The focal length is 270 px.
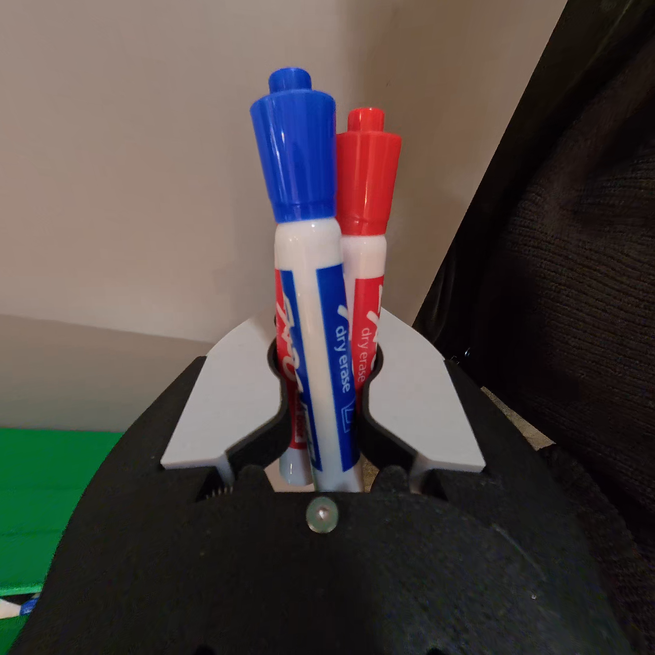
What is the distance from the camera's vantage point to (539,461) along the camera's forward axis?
0.06 metres

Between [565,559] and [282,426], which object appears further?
[282,426]

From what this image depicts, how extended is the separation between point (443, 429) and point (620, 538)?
212mm

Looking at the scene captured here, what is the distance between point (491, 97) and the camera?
0.17 m

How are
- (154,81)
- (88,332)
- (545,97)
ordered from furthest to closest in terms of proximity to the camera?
1. (545,97)
2. (88,332)
3. (154,81)

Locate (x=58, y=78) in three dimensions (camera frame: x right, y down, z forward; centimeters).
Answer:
(-12.5, -11.6, 12.8)

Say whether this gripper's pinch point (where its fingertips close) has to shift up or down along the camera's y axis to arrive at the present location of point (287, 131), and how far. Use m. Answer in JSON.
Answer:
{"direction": "up", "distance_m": 0.030}

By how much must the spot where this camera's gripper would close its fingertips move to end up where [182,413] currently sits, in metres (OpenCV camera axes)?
(-0.037, 0.032, -0.071)

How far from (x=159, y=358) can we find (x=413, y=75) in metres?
0.24

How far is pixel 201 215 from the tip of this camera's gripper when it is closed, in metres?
0.09

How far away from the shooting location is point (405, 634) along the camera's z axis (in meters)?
0.04

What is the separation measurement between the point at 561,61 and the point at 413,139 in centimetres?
16.8

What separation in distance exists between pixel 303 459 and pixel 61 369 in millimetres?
182

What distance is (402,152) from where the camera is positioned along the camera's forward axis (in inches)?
6.83

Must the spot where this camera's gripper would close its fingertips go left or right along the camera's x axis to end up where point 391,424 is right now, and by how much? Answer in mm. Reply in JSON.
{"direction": "right", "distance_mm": 18}

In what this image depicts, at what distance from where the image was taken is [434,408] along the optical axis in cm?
7.6

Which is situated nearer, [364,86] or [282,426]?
[282,426]

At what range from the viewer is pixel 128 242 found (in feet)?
0.52

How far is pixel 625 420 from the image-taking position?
0.632 feet

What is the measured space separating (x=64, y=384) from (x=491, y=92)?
0.33 meters

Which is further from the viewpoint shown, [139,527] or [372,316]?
[372,316]

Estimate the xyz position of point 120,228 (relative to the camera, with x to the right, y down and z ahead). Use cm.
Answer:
(-11.7, -5.6, 15.6)

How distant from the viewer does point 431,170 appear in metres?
0.18

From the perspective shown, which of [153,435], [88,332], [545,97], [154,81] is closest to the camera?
[153,435]

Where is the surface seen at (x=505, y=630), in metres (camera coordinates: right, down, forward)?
(0.025, 0.042, 0.038)

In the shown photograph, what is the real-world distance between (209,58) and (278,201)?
0.14 meters

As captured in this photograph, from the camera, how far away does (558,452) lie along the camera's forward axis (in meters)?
0.23
